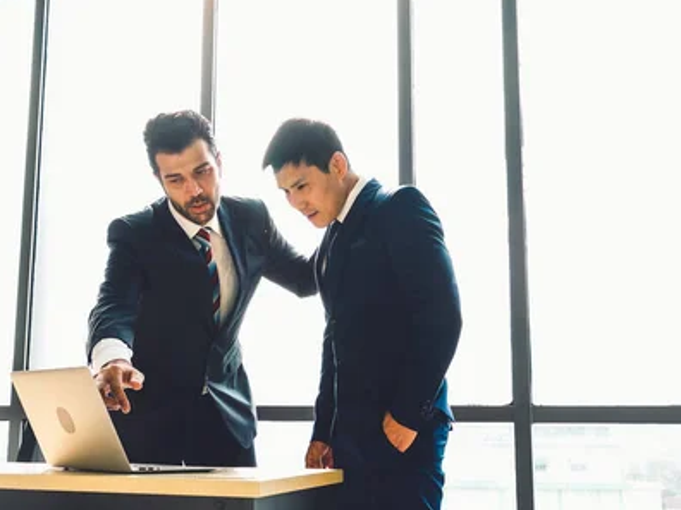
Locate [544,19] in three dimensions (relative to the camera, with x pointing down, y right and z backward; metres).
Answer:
(-0.77, 0.66, -3.17)

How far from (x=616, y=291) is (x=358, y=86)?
109 centimetres

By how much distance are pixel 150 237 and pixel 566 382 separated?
1351 millimetres

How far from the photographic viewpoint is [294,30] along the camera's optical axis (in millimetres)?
3430

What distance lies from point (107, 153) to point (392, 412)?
2.01 m

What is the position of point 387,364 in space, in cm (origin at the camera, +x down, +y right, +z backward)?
(23, 10, -202)

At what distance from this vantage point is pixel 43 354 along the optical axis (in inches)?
135

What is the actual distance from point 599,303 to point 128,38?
1.98 meters

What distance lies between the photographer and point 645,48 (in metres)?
3.06

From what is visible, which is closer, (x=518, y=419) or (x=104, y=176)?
(x=518, y=419)

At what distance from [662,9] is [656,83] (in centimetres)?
24

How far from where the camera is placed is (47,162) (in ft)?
11.7

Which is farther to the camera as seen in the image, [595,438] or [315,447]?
[595,438]

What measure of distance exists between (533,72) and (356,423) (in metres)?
1.59

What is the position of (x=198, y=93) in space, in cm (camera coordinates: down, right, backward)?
(-59, -52, -344)

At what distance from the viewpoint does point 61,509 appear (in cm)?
162

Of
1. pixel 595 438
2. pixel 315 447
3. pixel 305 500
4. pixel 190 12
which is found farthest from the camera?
pixel 190 12

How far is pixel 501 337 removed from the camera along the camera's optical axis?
3006 mm

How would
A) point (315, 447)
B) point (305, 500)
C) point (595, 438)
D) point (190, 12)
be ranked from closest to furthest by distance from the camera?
point (305, 500) → point (315, 447) → point (595, 438) → point (190, 12)

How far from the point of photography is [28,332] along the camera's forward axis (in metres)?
3.42

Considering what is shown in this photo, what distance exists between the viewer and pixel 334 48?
336 cm

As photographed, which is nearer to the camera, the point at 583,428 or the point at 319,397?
the point at 319,397

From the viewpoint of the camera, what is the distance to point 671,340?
288 centimetres
